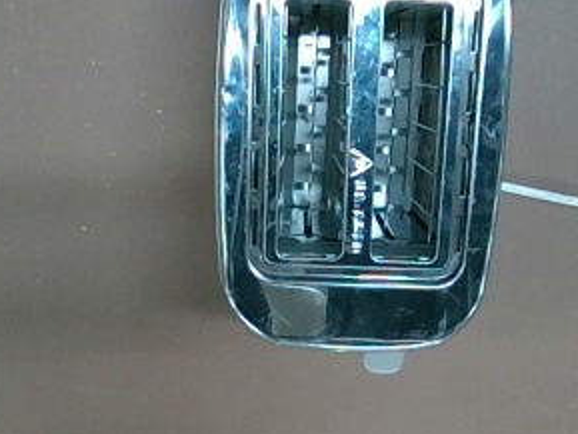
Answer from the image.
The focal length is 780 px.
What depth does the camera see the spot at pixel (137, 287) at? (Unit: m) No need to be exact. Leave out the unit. 0.61
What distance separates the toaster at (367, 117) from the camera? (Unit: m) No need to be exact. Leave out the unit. 0.41
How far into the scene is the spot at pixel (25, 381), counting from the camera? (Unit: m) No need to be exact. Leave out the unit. 0.63
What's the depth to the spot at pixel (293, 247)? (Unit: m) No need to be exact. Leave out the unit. 0.44
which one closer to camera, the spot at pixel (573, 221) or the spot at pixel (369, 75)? spot at pixel (369, 75)
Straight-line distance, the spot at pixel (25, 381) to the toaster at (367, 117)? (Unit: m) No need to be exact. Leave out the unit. 0.38
